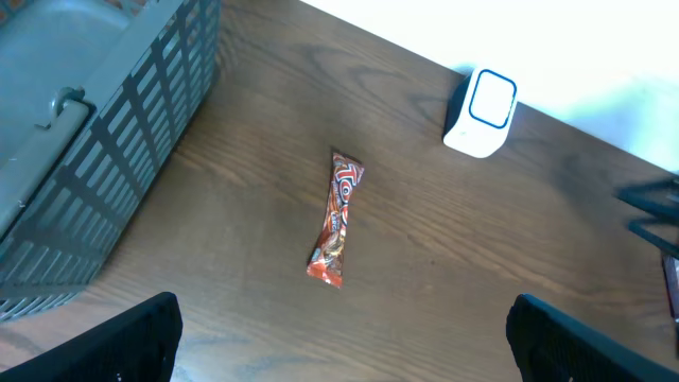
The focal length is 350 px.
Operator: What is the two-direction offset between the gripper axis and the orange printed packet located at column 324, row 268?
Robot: left 2.3 centimetres, down 22.1 centimetres
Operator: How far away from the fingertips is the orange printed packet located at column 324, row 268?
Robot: around 36.9 centimetres
